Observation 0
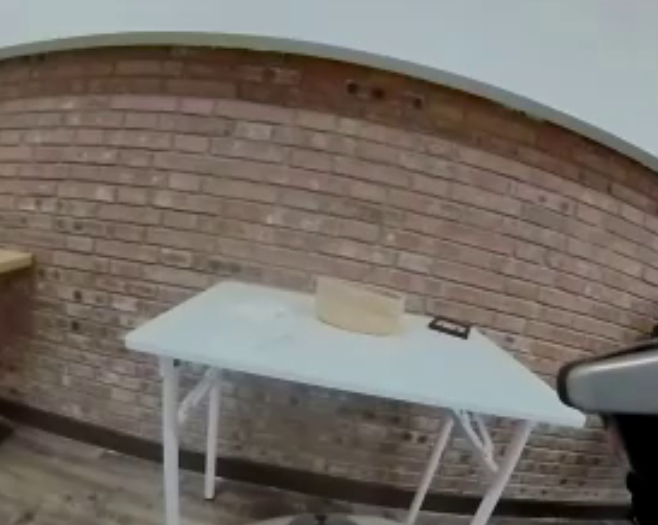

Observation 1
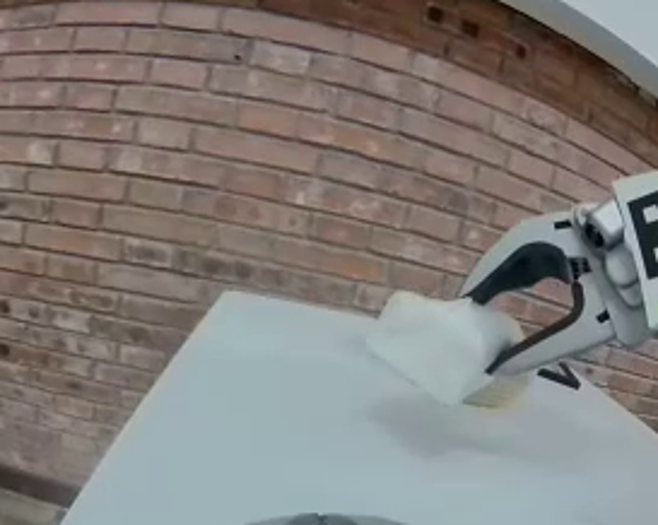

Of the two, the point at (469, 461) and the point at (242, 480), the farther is the point at (469, 461).
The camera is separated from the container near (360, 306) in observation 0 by 31 inches.
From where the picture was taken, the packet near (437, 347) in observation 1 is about 10 inches away.
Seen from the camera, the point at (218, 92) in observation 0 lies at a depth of 42 inches.
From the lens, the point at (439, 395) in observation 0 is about 21 inches away.
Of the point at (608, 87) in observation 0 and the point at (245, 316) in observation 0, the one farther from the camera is the point at (608, 87) in observation 0.
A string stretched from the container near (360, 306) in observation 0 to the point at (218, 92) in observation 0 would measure 31 inches.
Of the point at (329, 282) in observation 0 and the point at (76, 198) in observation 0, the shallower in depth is the point at (329, 282) in observation 0.
